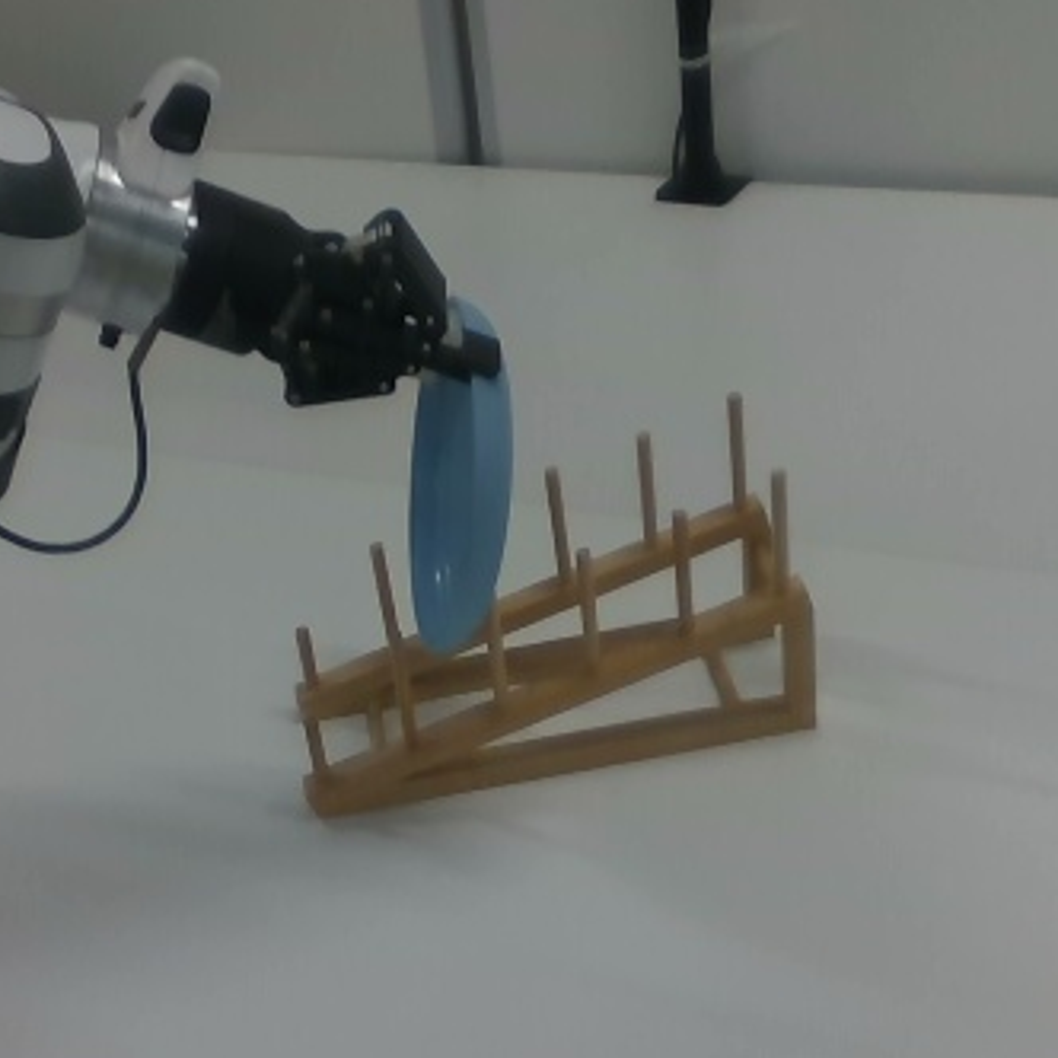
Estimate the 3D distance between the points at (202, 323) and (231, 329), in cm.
1.4
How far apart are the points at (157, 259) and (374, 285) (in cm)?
11.4
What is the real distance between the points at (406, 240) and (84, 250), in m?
0.16
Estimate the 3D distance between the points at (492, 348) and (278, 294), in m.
0.12
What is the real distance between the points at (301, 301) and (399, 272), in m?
0.05
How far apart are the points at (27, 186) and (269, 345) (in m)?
0.21
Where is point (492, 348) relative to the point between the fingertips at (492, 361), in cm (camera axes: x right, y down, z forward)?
-0.1, -0.5, -1.7
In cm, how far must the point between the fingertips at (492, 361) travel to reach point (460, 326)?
3.0
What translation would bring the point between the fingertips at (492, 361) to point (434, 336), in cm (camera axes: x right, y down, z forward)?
-3.0, -0.9, -3.3
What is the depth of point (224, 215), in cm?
91.8
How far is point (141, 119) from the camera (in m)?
0.89
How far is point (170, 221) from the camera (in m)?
0.90
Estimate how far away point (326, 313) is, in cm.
94.9
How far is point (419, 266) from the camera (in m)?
0.94
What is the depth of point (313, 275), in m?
0.94
